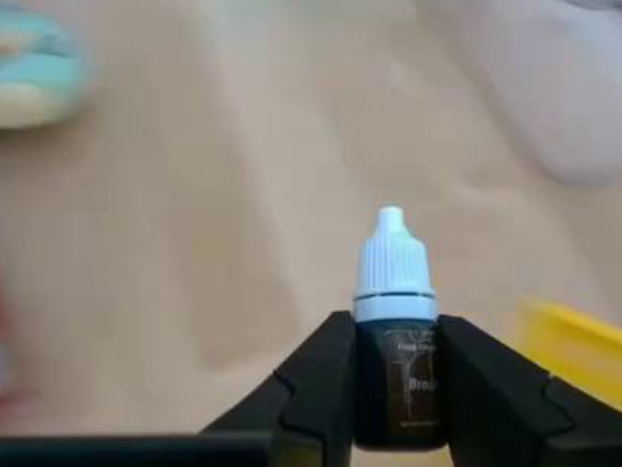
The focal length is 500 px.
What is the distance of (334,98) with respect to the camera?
283mm

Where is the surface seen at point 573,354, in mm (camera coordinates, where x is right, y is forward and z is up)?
(93, 170, -43)

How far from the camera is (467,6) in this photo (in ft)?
1.068

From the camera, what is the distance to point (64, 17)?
30.2 centimetres

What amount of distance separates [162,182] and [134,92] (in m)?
0.061

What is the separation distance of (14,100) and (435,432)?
0.797ft

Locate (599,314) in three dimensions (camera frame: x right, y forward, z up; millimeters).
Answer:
(137, 227, -38)

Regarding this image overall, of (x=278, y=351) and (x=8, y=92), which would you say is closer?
(x=278, y=351)

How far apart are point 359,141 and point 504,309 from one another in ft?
0.374

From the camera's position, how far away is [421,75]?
29.5 centimetres

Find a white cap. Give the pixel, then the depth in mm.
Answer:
[396, 259], 103 mm

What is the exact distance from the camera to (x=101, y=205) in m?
0.244

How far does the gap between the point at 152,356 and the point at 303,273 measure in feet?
0.240

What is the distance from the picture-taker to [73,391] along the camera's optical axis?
0.204 m

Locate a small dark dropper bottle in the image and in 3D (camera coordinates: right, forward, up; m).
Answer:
(399, 371), at (0.016, 0.089, -0.025)

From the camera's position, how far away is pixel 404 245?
0.349 ft

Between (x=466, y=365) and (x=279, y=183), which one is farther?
(x=279, y=183)

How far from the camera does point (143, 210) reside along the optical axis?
244mm
